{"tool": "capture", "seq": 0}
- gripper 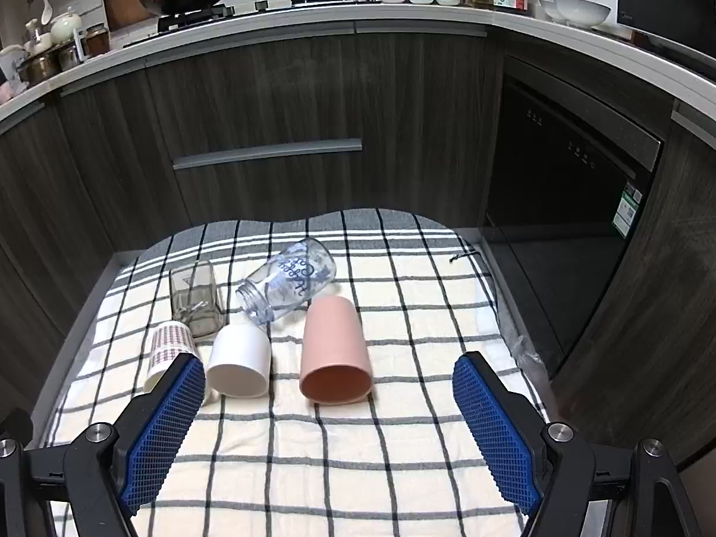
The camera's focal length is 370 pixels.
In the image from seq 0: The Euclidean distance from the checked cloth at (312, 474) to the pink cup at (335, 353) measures 0.124 m.
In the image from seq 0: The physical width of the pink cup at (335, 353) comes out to 0.066 m.
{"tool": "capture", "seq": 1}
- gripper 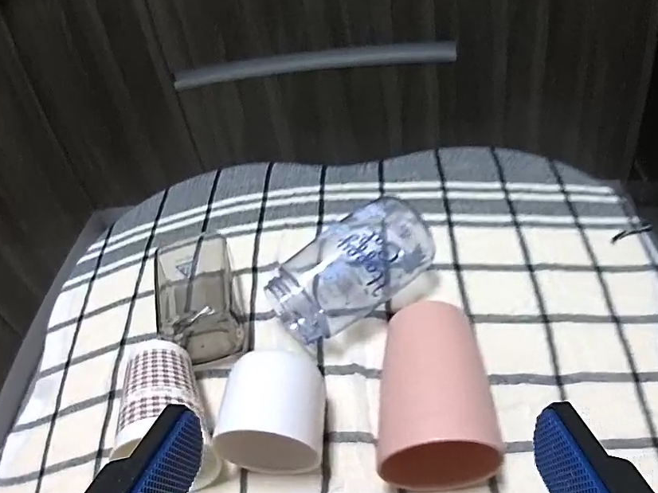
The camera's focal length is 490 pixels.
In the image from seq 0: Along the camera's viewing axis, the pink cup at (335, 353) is 0.342 m out.
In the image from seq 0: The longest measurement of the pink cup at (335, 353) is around 0.123 m.
